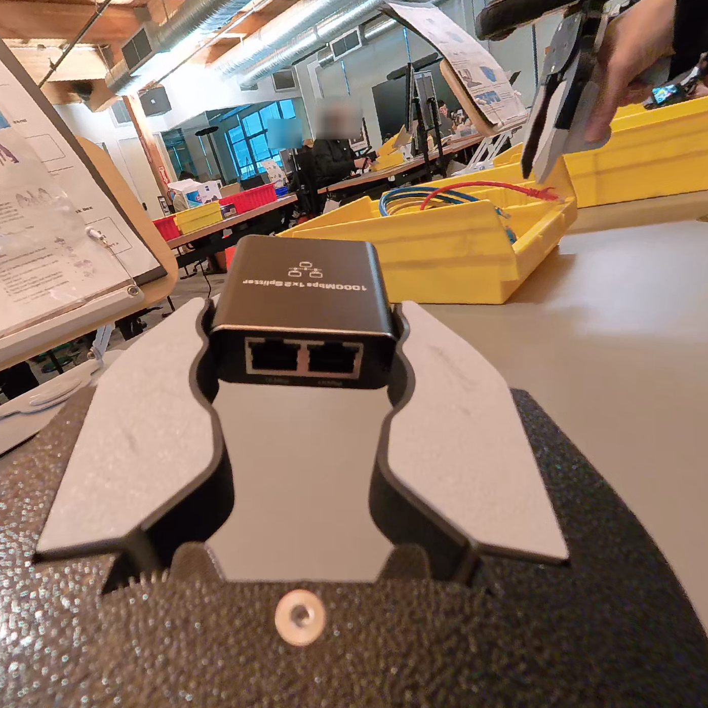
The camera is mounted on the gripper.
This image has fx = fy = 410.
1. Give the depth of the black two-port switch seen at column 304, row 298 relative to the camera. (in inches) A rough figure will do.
Approximately 5 in.
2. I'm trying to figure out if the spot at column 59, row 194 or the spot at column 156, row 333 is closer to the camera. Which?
The nearer one is the spot at column 156, row 333.
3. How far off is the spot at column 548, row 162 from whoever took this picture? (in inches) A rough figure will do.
Approximately 17 in.
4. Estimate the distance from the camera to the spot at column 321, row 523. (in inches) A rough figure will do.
Estimated at 9 in.
